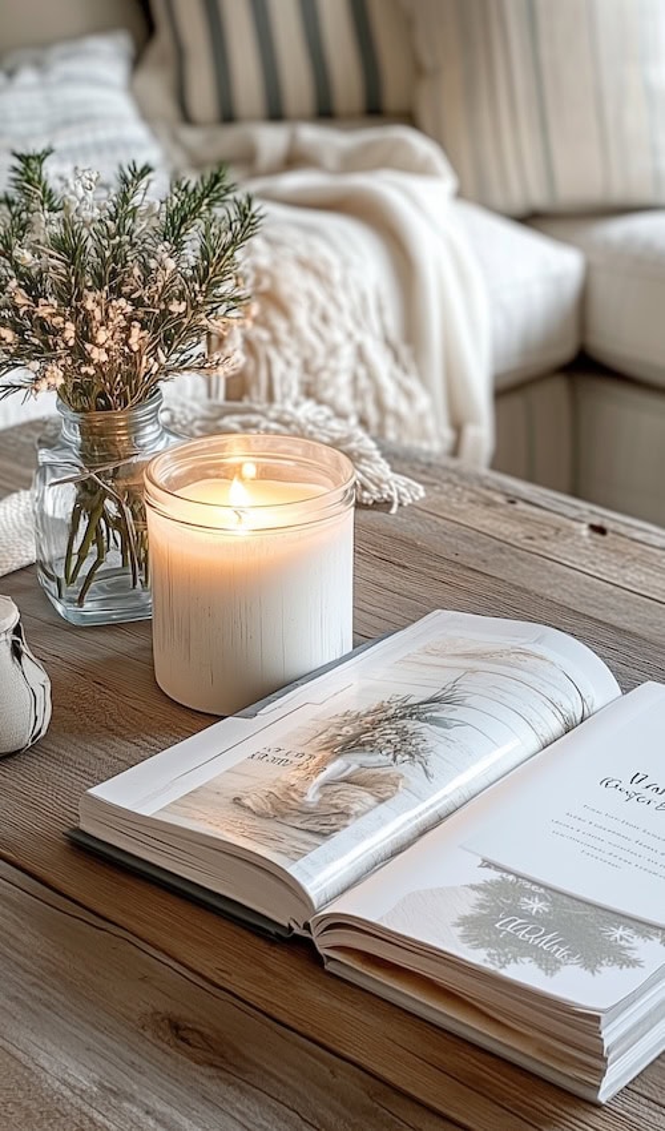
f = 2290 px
length the glass vase at (96,511) please
Reply in plain English.

I make the glass vase at (96,511) about 11.3 centimetres.

Distance from the white book page at (375,748) to the glass vase at (96,511)? Reply in plain English.

~23.1 centimetres

Ignore everything else; how wide is the glass candle jar? Reply in plain English.

I'd estimate 10.2 centimetres.

